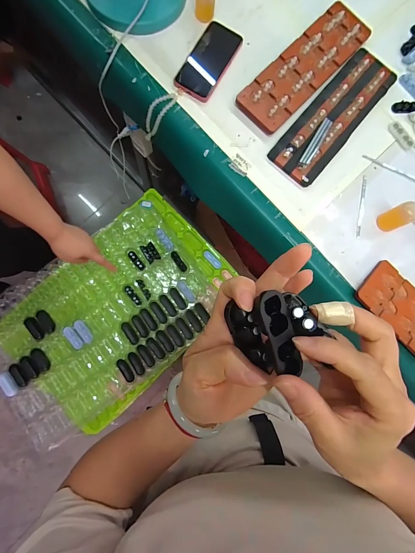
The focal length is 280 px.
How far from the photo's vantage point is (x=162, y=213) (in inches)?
31.68

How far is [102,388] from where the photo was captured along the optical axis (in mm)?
716

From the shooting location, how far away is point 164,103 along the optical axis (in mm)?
532

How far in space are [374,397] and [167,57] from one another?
64.9cm

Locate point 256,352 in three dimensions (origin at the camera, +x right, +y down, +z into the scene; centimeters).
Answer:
(3.4, 5.2, 19.1)

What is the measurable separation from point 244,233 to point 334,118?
28.8cm

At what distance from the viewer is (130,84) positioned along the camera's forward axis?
1.779 feet

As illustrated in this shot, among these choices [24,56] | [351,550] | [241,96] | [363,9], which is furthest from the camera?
[24,56]

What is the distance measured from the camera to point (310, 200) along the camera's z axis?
0.54 metres

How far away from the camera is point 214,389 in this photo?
19.3 centimetres

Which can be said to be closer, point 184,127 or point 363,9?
point 184,127

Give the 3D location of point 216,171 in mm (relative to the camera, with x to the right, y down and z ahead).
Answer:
(17, -207, 544)

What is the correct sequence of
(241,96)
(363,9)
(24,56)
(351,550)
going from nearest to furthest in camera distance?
(351,550)
(241,96)
(363,9)
(24,56)

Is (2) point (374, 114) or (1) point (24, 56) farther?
(1) point (24, 56)

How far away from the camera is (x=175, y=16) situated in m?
0.56

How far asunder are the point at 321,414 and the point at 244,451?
19.7cm

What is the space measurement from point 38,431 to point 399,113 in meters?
1.10

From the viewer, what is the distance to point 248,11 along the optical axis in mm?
570

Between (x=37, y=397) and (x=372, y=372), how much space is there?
2.597 ft

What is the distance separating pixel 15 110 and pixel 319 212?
1.60m

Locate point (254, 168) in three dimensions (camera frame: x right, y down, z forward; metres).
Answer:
(0.092, -0.211, 0.537)

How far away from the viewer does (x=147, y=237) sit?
0.79m

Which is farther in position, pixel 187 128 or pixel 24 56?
pixel 24 56
